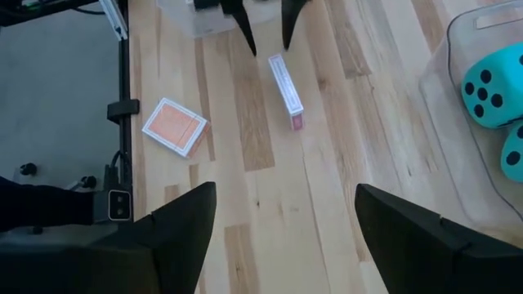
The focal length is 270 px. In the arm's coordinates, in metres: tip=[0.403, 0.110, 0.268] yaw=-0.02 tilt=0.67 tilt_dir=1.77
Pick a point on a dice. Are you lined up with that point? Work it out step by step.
Dice: pixel (491, 85)
Going straight down, the gripper lands at: (302, 218)
Gap right in the picture ≈ 0.232 m
Gap up in the picture ≈ 0.152 m
Picture right, in the arm's axes = (cos(yaw), sin(yaw)) = (cos(-0.02), sin(-0.02)) = (1.000, -0.020)
Picture up, in the arm's axes = (-sin(yaw), cos(yaw)) = (0.020, 1.000)
Move = gap right × picture right + gap up × picture up = 0.232 × (1.000, -0.020) + 0.152 × (0.020, 1.000) = (0.235, 0.147) m
Target = tip + move = (0.403, 0.110) + (0.235, 0.147) = (0.638, 0.257) m
Distance to move = √(0.235² + 0.147²) = 0.277 m
Lined up (within 0.02 m)? 0.277 ≥ 0.02, so no
